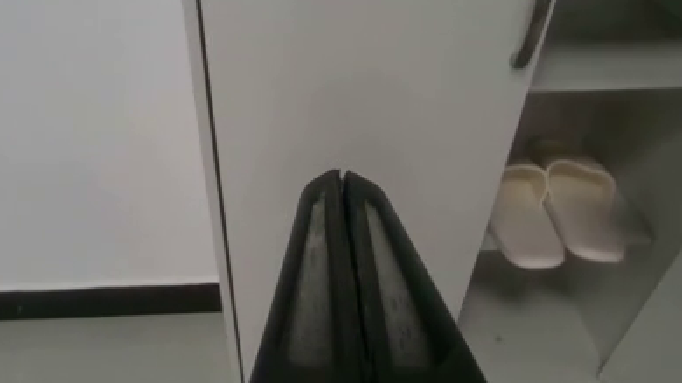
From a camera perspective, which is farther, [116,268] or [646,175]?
[116,268]

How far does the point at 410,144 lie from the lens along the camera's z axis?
44.9 cm

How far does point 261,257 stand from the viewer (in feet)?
1.639

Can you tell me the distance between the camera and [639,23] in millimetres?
626

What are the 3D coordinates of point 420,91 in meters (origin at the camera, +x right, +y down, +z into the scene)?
(0.055, -0.071, 0.420)

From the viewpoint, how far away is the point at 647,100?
68.3cm

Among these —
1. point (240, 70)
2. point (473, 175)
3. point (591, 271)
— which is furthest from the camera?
point (591, 271)

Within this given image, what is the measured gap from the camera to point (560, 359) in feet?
2.575

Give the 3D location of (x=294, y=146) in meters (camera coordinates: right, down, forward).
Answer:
(-0.036, -0.034, 0.430)

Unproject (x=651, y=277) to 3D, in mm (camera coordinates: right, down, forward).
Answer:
(345, 97, 669)

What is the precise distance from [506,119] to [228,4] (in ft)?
0.741

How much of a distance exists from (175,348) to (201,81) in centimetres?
63.5

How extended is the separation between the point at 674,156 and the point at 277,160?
0.448m

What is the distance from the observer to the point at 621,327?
0.727m

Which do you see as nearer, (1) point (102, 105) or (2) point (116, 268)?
(1) point (102, 105)

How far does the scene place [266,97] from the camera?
399 millimetres

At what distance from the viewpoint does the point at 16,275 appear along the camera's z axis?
856 millimetres

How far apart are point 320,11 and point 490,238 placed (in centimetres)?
38.3

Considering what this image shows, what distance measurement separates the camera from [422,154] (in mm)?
458

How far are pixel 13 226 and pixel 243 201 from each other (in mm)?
523

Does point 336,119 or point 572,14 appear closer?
point 336,119

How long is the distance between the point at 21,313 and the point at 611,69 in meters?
0.899

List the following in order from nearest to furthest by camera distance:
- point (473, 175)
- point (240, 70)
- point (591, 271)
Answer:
point (240, 70)
point (473, 175)
point (591, 271)
